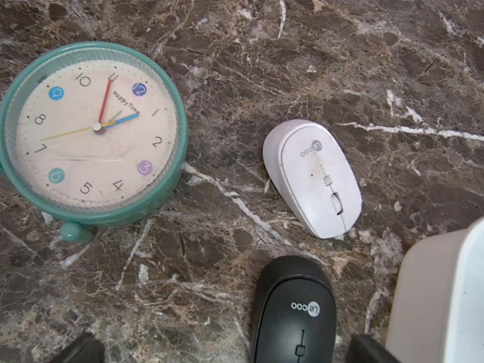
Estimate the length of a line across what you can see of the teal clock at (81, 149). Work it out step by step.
Actual size ≈ 12.1 cm
Edge pixels: (32, 203), (158, 66)
Size in pixels = √((158 - 32)² + (203 - 66)²) = 186 px
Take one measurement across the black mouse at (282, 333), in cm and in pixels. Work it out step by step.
Actual size ≈ 5.8 cm
Edge pixels: (250, 332), (335, 335)
Size in pixels = √((335 - 250)² + (335 - 332)²) = 85 px
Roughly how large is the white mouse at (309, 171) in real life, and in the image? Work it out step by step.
Actual size ≈ 9.7 cm
Edge pixels: (282, 122), (344, 233)
Size in pixels = √((344 - 282)² + (233 - 122)²) = 127 px
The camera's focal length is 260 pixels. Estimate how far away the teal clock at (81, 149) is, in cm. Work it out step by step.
Distance = focal length · actual size / size in pixels = 260 · 12.1 / 186 = 16.9 cm
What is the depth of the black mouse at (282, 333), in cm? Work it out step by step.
Distance = focal length · actual size / size in pixels = 260 · 5.8 / 85 = 17.7 cm
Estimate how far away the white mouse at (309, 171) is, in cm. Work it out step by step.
Distance = focal length · actual size / size in pixels = 260 · 9.7 / 127 = 19.9 cm
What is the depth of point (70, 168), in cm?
18.0
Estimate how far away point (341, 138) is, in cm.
24.6
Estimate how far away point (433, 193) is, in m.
0.247
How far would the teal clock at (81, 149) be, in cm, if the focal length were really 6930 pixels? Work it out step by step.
Distance = focal length · actual size / size in pixels = 6930 · 12.1 / 186 = 450.8 cm
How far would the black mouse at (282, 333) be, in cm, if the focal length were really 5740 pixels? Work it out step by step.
Distance = focal length · actual size / size in pixels = 5740 · 5.8 / 85 = 391.7 cm
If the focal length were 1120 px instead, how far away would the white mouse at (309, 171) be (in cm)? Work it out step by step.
Distance = focal length · actual size / size in pixels = 1120 · 9.7 / 127 = 85.5 cm
